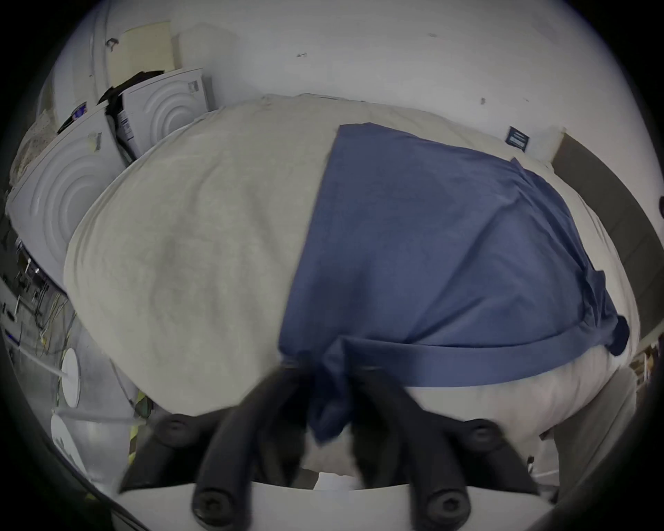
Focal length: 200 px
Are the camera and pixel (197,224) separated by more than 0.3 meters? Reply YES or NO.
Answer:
NO
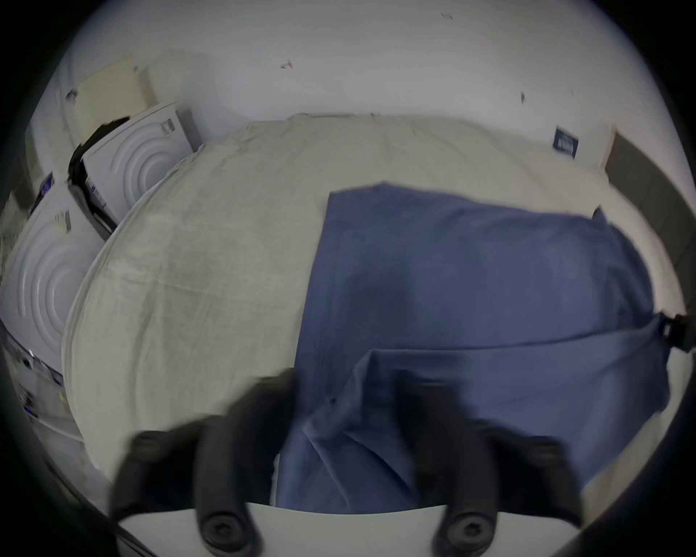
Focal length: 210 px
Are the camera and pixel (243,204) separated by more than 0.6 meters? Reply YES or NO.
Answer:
NO
